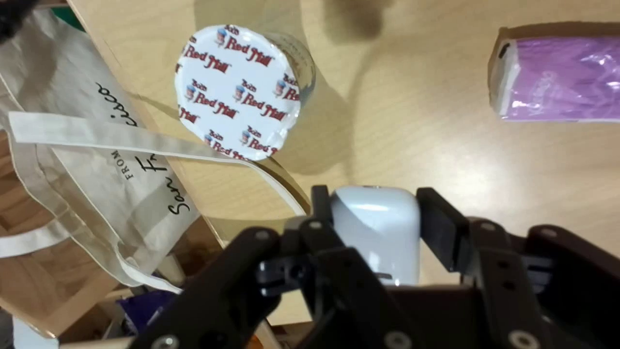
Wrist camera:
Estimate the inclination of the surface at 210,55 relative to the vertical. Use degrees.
86

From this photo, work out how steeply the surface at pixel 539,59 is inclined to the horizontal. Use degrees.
29

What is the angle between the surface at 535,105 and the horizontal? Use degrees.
12

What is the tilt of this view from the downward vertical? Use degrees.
31

